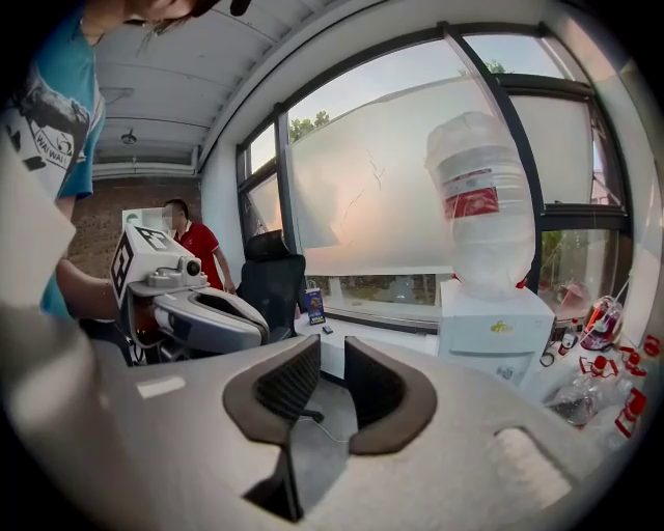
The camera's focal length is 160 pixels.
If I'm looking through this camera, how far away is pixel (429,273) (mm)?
The depth is 870 mm.
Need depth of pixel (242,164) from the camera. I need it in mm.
1782 mm or so.
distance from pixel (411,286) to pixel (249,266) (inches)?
Just about 44.1 in.
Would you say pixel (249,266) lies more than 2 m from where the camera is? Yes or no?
No.
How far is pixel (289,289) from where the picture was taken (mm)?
Roughly 874 mm from the viewpoint.
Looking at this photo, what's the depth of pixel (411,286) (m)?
Estimated at 0.975 m.
